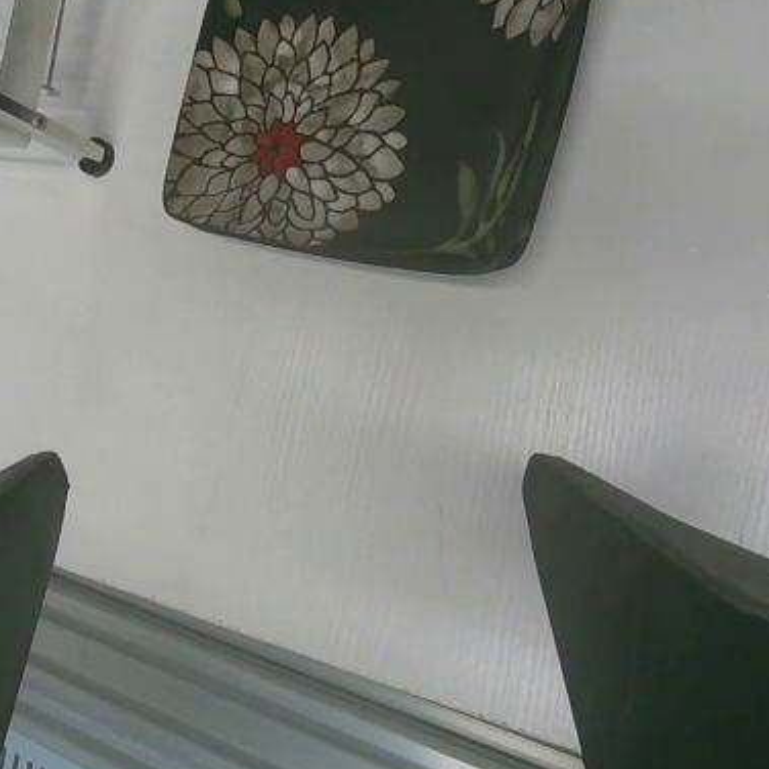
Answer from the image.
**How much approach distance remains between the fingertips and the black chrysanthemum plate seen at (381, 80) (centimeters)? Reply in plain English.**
28.2 cm from the fingertips.

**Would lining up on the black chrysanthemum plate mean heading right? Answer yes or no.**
Yes

